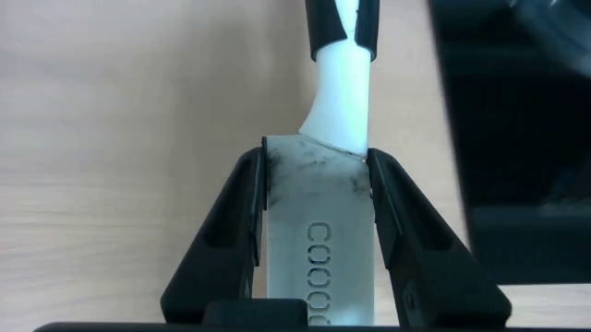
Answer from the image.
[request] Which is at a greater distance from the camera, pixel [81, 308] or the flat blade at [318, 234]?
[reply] Pixel [81, 308]
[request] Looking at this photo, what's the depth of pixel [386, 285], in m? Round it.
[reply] 0.21 metres
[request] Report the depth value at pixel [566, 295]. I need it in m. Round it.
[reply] 0.22 metres
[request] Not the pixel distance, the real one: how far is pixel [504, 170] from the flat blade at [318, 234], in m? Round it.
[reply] 0.20 metres
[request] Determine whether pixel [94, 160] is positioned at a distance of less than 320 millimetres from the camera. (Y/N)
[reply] Y
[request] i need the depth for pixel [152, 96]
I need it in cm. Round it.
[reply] 25 centimetres
